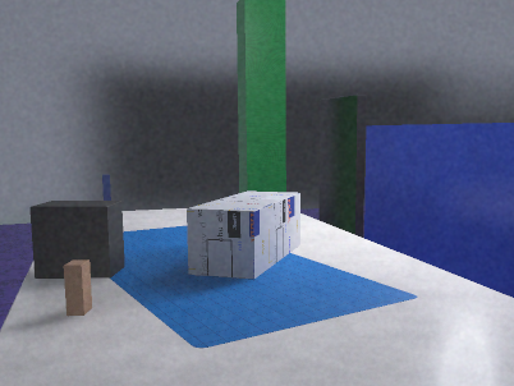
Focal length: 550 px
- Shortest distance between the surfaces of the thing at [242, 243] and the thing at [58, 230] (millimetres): 100 mm
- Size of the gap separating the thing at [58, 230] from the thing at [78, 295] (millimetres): 126 mm
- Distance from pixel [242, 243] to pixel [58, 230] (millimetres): 241 mm
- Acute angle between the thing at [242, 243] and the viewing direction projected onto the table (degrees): 20 degrees
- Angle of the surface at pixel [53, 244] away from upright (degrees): 0 degrees
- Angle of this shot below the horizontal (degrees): 6 degrees
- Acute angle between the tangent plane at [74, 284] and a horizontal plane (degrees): 90 degrees
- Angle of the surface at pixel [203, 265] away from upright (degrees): 0 degrees
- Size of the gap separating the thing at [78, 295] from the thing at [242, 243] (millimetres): 162 mm
